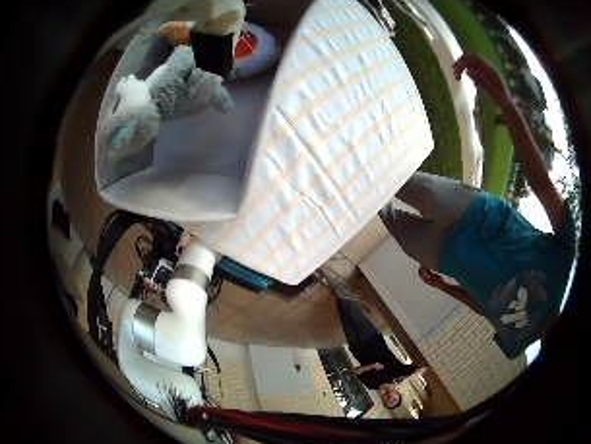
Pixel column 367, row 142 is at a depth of 28.9 cm.
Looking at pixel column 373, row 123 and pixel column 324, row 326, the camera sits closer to pixel column 373, row 123.
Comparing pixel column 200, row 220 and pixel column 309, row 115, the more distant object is pixel column 309, row 115.
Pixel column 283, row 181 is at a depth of 29.7 cm.
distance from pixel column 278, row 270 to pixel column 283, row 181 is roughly 26.3 cm
